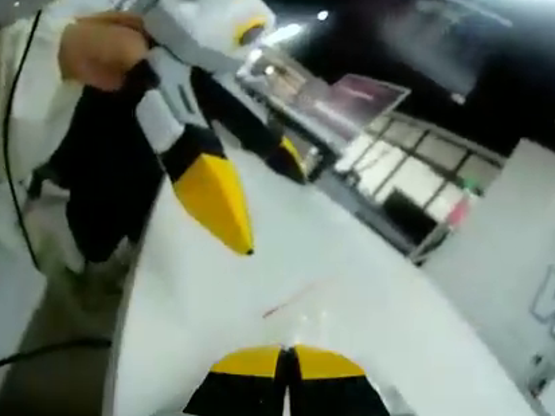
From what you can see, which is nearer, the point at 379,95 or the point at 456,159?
the point at 379,95

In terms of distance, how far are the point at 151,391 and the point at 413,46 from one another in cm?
88.7

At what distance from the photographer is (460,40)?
22.15 inches

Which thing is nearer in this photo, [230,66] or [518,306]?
[230,66]

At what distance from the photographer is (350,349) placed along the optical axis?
194mm

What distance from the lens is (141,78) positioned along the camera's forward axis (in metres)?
0.13

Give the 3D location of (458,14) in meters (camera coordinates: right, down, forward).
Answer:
(0.526, -0.575, 0.560)

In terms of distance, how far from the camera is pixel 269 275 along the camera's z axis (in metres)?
0.21

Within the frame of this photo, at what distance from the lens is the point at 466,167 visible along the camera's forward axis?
11.354 feet

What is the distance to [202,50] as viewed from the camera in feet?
0.50

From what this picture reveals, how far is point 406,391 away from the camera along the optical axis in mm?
188

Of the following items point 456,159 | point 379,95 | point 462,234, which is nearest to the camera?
point 379,95

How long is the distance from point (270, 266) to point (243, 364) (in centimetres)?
13.9

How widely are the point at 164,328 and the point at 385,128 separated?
18.345 ft

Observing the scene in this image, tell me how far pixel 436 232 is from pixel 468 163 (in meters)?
1.71

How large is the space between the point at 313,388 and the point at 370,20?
3.224ft

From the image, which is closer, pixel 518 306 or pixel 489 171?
pixel 518 306

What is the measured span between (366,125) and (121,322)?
0.71 meters

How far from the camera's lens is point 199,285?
14.7 cm

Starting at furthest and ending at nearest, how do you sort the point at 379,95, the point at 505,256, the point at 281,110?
the point at 505,256 → the point at 379,95 → the point at 281,110

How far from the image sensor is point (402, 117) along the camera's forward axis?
477.8 cm

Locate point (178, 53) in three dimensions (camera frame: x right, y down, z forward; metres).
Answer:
(-0.061, -0.096, 0.149)

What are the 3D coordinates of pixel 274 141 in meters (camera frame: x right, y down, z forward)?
(-0.002, -0.059, 0.249)
